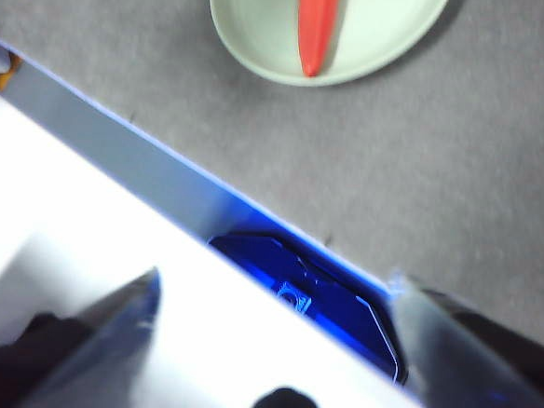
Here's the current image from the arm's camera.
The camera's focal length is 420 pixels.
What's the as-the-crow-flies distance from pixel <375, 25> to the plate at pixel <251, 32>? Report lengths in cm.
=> That's roughly 10.7 centimeters.
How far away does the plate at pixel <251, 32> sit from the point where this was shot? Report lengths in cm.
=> The depth is 36.9 centimeters.
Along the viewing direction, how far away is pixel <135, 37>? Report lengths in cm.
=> 40.5 centimeters, roughly.
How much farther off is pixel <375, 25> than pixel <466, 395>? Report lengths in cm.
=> It's 23.8 centimeters deeper.
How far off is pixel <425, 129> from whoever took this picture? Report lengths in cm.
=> 30.9 centimeters from the camera.
